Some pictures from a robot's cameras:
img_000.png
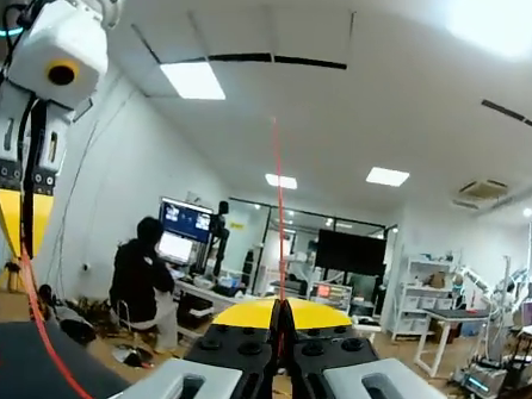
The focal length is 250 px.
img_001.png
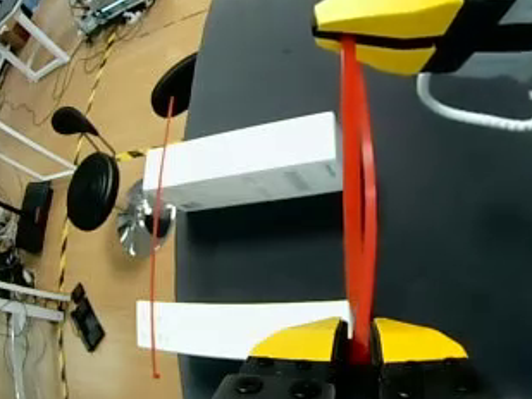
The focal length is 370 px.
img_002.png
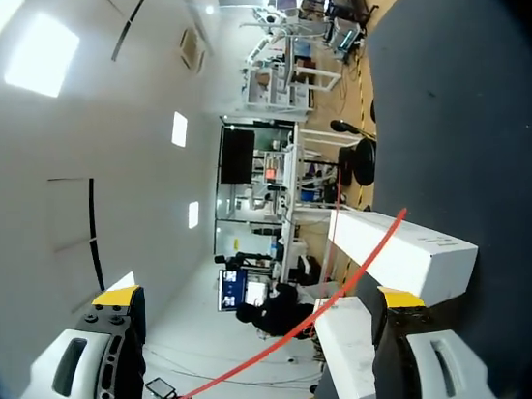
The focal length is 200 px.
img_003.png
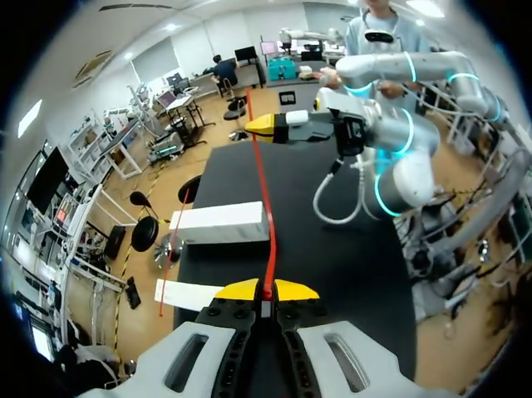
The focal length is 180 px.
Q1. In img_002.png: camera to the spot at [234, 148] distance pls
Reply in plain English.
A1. 7.0 ft or so.

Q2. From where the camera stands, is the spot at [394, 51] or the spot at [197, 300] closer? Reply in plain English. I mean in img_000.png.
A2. The spot at [394, 51] is closer to the camera.

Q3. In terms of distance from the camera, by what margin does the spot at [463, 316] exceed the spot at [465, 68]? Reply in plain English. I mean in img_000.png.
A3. It's 2.4 ft farther away.

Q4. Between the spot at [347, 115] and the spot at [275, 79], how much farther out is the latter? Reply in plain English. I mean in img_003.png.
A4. Estimated 4.2 ft.

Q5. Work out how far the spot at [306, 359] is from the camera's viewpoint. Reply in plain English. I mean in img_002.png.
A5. Roughly 7.1 ft.

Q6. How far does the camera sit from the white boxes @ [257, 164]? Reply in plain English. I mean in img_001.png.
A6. I'd estimate 1.4 ft.

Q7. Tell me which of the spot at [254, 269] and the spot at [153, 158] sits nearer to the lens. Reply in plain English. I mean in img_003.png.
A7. That would be the spot at [254, 269].

